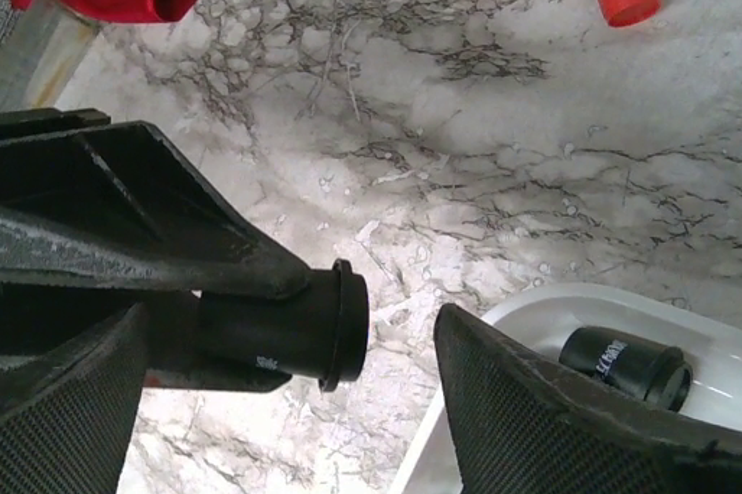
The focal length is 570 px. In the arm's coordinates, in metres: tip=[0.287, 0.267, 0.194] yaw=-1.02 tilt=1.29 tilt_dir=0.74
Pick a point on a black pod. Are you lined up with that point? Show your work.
Black pod: at (646, 370)
Going straight down, the gripper lands at: (278, 323)
Gap right in the picture ≈ 0.075 m
Gap up in the picture ≈ 0.000 m
Picture right, in the arm's axes = (cos(yaw), sin(yaw)) = (cos(-1.02), sin(-1.02)) = (0.523, -0.852)
Picture up, in the arm's axes = (-sin(yaw), cos(yaw)) = (0.852, 0.523)
Move = gap right * picture right + gap up * picture up = 0.075 * (0.523, -0.852) + 0.000 * (0.852, 0.523) = (0.039, -0.064) m
Target = tip + move = (0.287, 0.267) + (0.039, -0.064) = (0.326, 0.203) m
Distance to move = sqrt(0.039^2 + (-0.064)^2) = 0.075 m
Lined up (within 0.02 m)? 0.075 >= 0.02, so no
